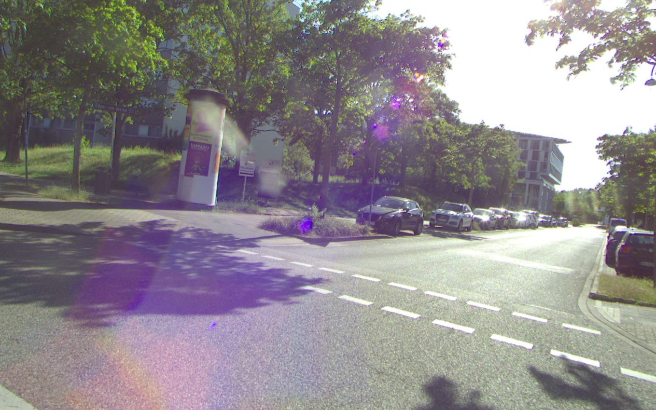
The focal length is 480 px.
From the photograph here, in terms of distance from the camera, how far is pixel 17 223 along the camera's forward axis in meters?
9.47

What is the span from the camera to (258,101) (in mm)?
15098

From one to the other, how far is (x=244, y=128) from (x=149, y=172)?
21.6 feet

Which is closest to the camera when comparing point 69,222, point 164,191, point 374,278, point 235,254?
point 374,278

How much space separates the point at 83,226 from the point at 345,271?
19.2 ft

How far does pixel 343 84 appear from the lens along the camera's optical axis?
15.9m

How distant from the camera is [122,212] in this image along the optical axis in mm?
13019

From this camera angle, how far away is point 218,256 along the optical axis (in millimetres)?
9312

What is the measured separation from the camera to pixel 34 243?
8231 millimetres

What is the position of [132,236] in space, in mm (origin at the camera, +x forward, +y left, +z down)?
(10373, 4256, 646)

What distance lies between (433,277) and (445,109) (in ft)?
141

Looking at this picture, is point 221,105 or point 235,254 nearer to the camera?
point 235,254

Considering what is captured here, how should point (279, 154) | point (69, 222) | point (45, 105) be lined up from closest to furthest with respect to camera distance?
point (69, 222)
point (45, 105)
point (279, 154)

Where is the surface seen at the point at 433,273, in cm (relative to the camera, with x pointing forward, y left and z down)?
(1078, -238, 147)

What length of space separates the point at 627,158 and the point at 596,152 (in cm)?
223

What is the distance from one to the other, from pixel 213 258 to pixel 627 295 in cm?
852

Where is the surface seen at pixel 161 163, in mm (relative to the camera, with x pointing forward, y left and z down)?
(26518, 9307, -2252)

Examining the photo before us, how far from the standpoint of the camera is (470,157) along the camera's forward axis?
30.9 metres

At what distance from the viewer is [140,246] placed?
9.29 meters

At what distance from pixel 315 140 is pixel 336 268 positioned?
88.9ft

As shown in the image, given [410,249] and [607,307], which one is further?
[410,249]

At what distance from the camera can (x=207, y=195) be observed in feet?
55.4

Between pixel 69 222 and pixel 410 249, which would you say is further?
pixel 410 249
